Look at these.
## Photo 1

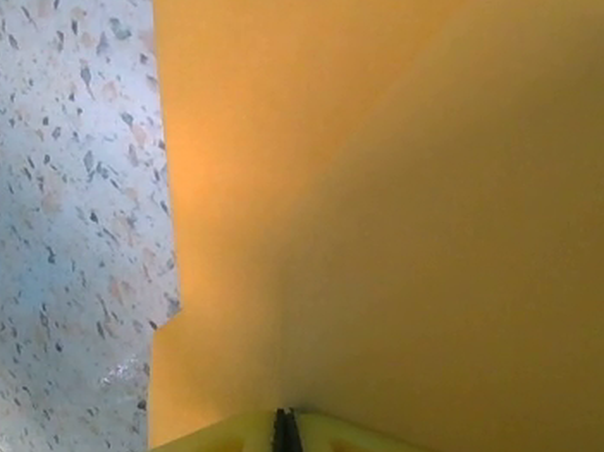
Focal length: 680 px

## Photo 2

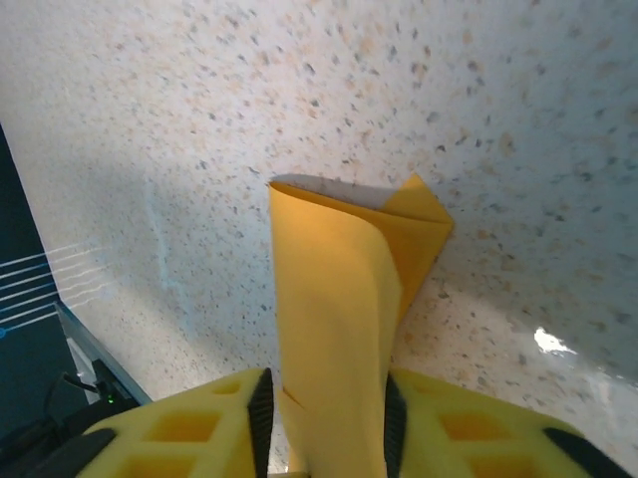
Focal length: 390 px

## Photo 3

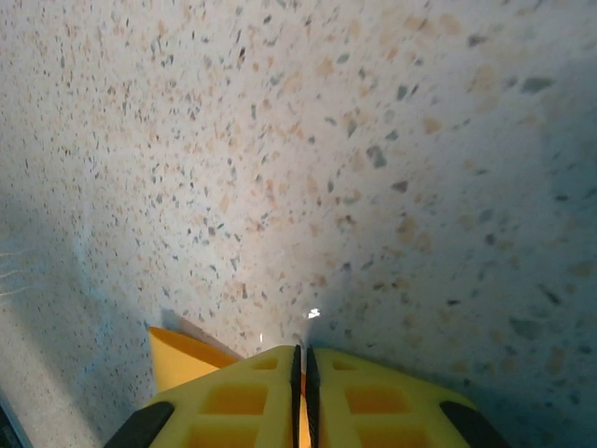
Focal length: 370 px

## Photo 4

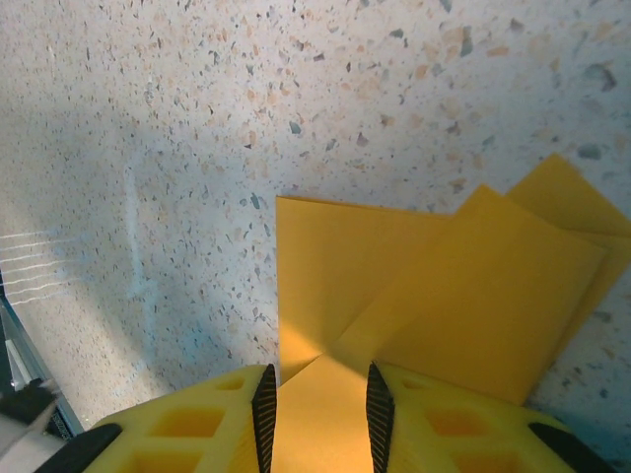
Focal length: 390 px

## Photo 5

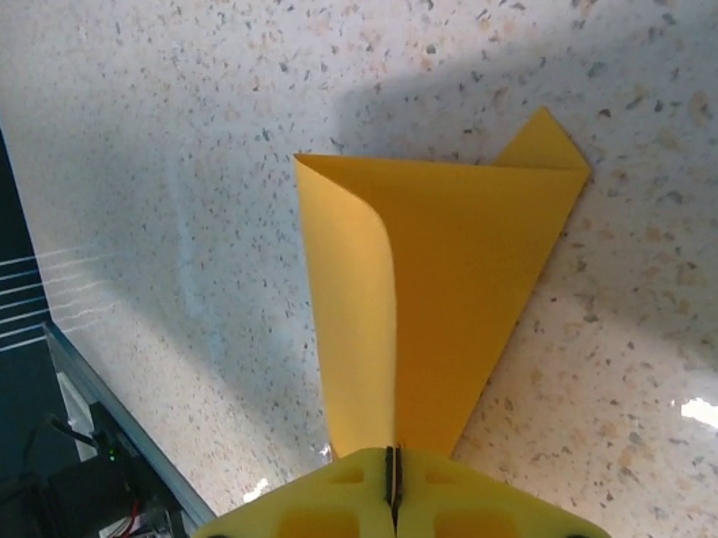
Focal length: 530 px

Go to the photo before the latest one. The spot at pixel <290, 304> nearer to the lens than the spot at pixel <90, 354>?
Yes
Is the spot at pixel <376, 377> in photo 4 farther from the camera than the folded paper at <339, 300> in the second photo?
No
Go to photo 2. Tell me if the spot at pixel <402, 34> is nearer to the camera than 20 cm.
Yes
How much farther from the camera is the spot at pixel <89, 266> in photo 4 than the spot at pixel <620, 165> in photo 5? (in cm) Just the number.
13.9
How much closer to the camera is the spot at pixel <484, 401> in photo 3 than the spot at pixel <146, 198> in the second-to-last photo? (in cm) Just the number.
9.7
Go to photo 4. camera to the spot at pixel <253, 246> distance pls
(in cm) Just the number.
11.9
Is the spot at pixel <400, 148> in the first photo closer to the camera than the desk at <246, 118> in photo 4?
Yes
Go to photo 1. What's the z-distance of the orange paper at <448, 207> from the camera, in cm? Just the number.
6.5
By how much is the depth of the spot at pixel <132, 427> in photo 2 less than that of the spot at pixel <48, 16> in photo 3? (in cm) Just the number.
9.2
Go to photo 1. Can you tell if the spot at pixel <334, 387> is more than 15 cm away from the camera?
No
